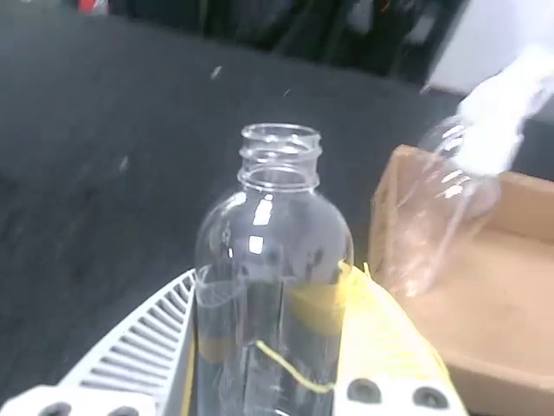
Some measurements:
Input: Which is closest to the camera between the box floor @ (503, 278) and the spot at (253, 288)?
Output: spot at (253, 288)
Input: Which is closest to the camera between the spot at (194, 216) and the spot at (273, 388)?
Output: spot at (273, 388)
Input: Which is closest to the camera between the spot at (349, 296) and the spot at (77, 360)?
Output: spot at (349, 296)
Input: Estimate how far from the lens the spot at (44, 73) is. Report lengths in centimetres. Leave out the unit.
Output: 39.5
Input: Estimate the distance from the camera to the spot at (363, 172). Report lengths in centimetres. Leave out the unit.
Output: 34.6
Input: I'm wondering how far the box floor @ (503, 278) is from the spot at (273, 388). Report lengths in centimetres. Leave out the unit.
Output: 25.2
